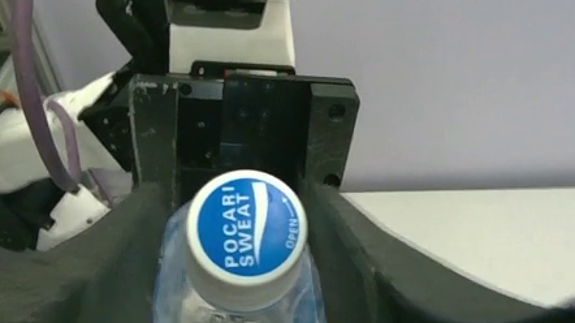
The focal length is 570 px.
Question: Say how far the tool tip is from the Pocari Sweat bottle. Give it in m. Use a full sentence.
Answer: Distance from the claw tips to the Pocari Sweat bottle is estimated at 0.024 metres.

